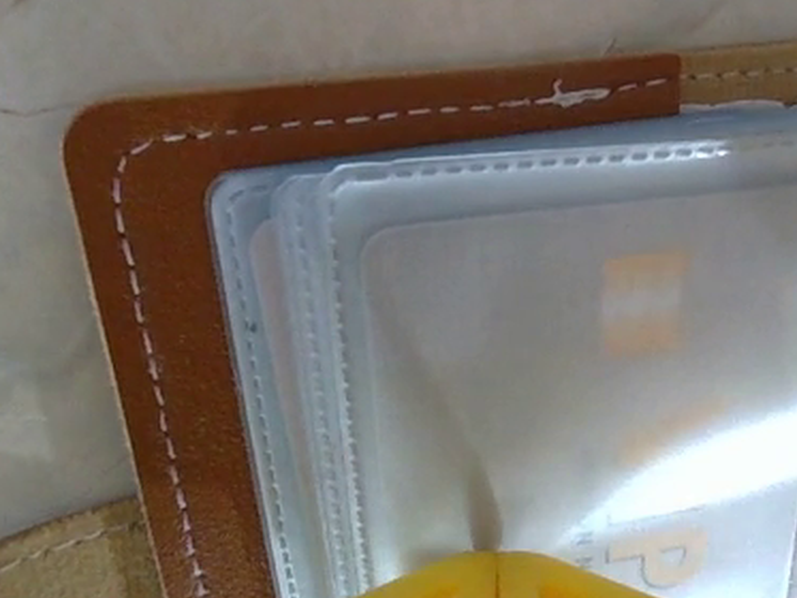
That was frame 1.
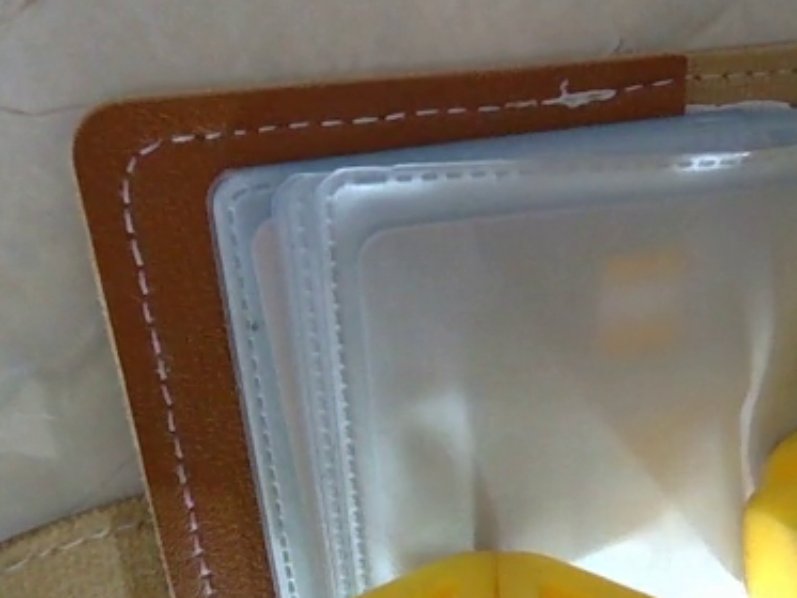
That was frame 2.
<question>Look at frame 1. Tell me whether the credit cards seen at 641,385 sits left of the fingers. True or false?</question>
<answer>False.</answer>
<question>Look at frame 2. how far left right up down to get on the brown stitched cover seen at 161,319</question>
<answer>Left 1.2 in; up 1.4 in.</answer>
